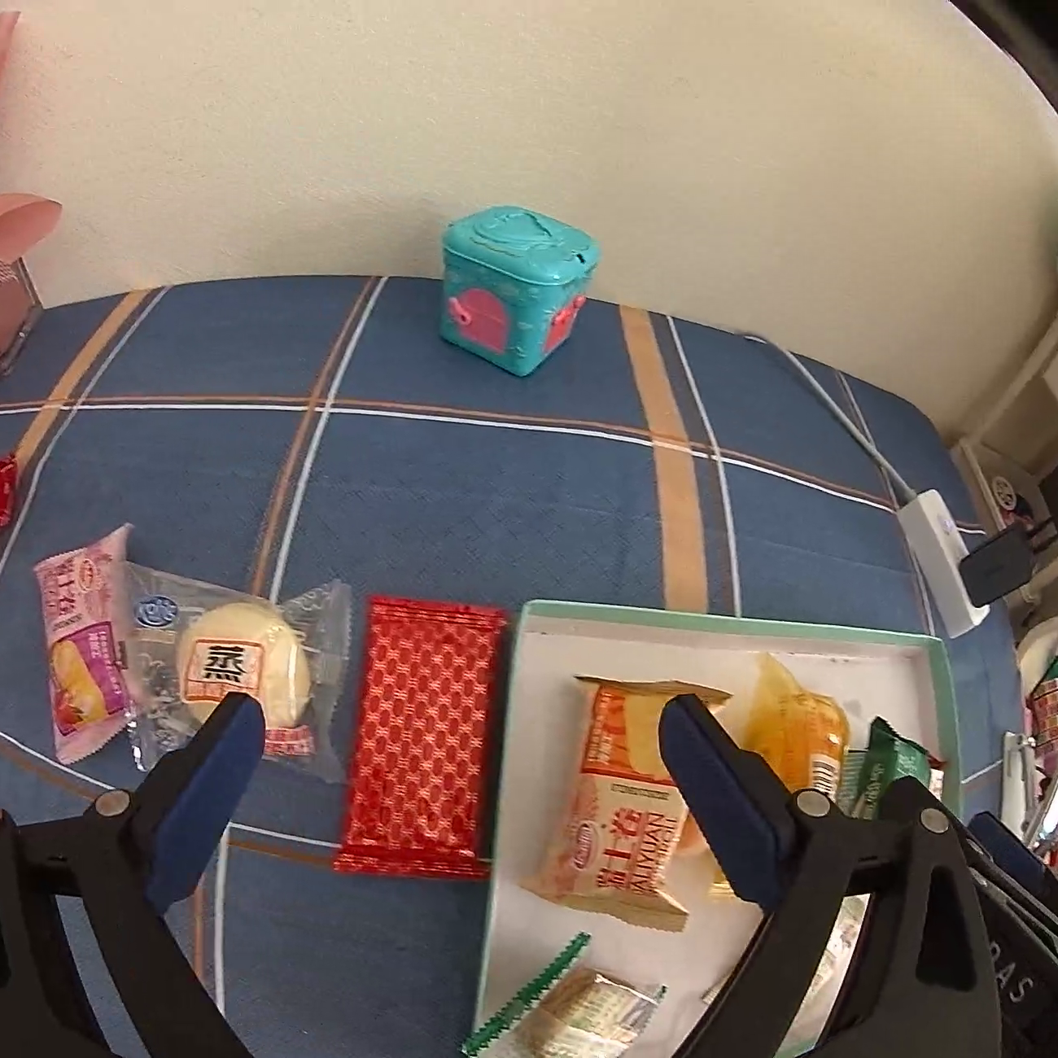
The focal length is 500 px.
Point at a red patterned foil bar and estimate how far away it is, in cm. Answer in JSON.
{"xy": [417, 780], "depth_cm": 18.3}
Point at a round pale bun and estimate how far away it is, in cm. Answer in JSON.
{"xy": [281, 692], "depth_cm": 16.9}
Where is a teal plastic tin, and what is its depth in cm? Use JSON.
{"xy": [517, 269], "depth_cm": 23.4}
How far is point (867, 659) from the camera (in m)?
0.226
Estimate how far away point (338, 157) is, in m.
0.263
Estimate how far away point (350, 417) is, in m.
0.272
